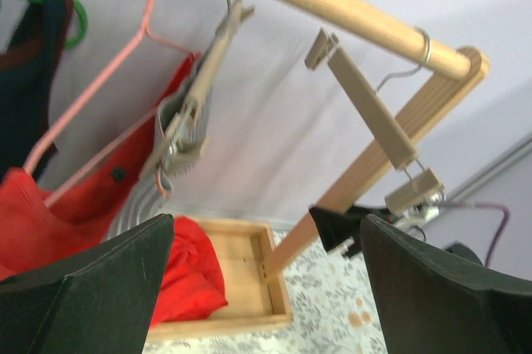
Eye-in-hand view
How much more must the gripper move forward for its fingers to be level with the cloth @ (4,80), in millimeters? 199 mm.
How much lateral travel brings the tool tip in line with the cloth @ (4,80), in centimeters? 26.8 cm to the left.
